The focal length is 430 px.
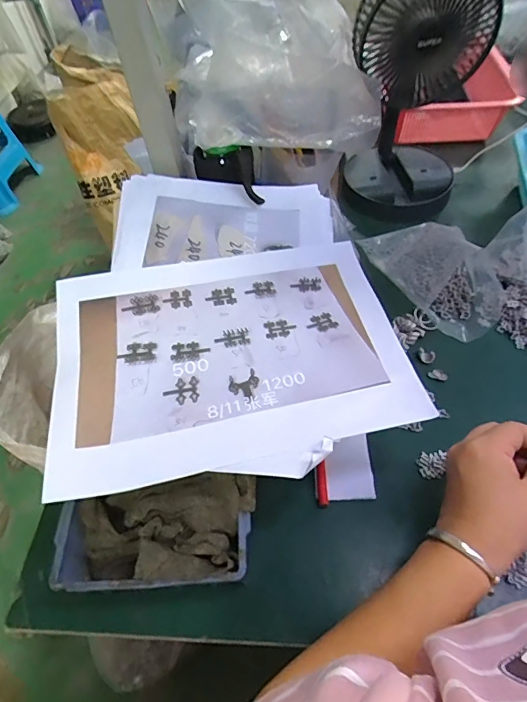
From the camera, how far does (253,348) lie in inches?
15.26

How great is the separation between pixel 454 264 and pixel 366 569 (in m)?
0.363

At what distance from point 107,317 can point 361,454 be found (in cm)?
27.1

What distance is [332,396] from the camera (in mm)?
354

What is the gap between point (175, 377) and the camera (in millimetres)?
374

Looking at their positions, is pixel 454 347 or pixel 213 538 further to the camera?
pixel 454 347

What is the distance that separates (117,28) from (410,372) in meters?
0.406

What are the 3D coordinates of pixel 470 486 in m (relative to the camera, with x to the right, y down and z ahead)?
(0.141, 0.092, 0.299)

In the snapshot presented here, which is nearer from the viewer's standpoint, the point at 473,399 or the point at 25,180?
the point at 473,399

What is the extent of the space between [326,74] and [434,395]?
382mm

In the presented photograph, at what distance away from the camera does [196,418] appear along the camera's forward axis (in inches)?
13.83

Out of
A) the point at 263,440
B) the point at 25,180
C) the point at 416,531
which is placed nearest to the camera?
the point at 263,440

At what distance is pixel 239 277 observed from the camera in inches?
16.85

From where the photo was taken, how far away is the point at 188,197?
468 mm

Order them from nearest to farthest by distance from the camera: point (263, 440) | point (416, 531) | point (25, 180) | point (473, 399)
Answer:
1. point (263, 440)
2. point (416, 531)
3. point (473, 399)
4. point (25, 180)

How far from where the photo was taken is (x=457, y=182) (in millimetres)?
601

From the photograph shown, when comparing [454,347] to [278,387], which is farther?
[454,347]

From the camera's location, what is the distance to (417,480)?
405 millimetres

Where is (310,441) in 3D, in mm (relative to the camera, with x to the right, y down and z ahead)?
(35, 67, 327)

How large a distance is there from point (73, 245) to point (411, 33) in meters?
1.669

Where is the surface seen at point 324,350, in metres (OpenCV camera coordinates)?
(0.054, -0.001, 0.381)

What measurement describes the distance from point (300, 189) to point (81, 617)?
457mm

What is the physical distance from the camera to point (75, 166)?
1.227 metres
